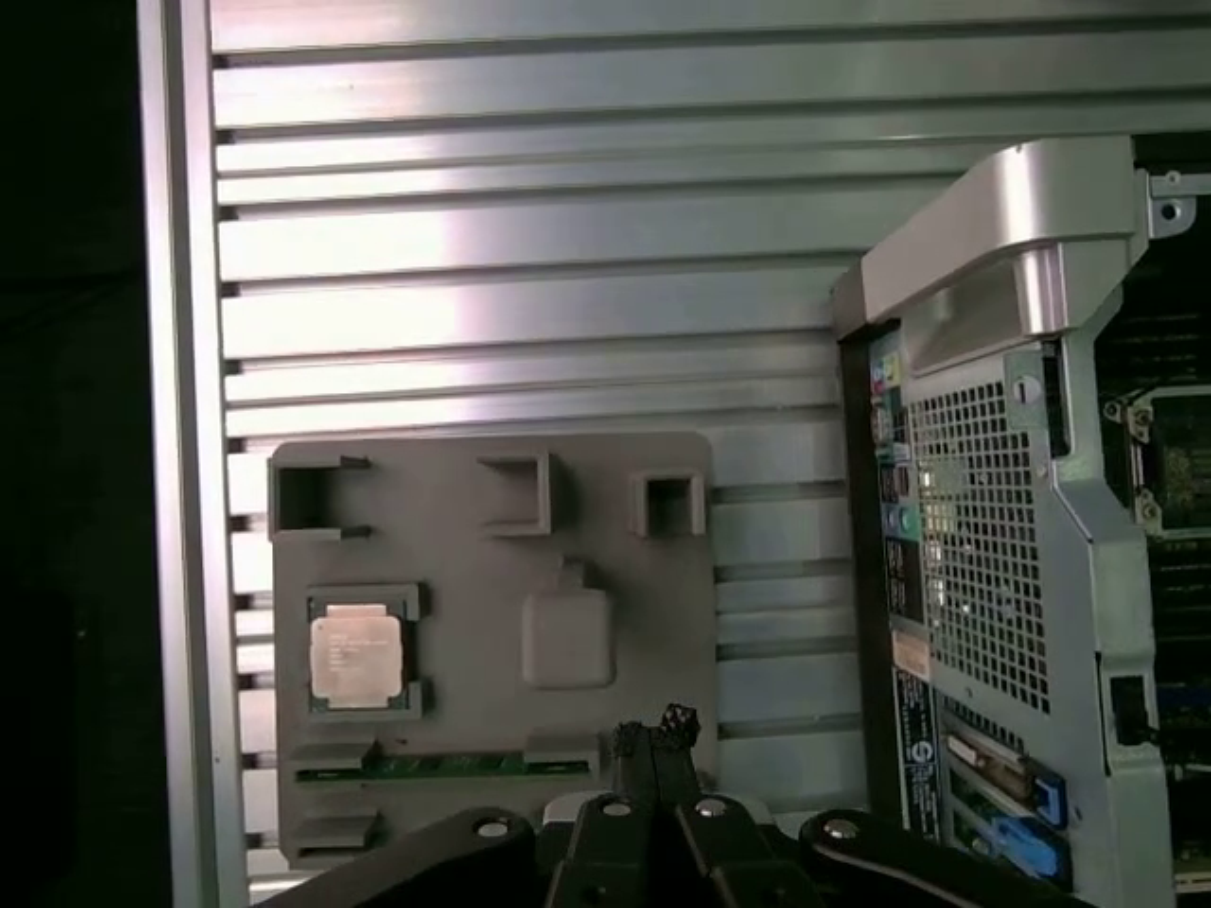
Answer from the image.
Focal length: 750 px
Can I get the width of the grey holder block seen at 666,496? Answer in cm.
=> 3.4 centimeters
